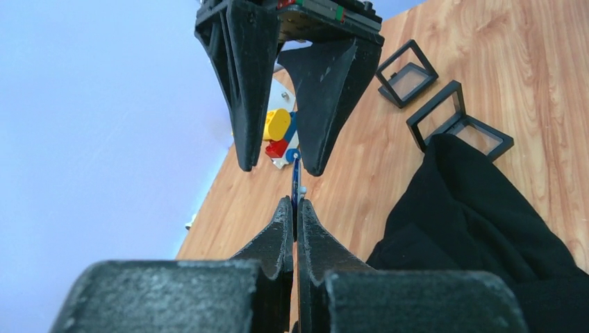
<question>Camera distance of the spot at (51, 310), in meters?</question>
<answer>about 0.505 meters</answer>
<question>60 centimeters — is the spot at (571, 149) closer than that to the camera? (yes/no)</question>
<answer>yes</answer>
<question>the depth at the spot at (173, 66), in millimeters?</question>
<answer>about 717 millimeters</answer>
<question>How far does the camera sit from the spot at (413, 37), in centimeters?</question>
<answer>about 54.9 centimeters</answer>
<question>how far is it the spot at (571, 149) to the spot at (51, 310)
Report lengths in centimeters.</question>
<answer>about 76.4 centimeters</answer>
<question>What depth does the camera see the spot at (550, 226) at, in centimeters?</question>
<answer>about 26.1 centimeters</answer>
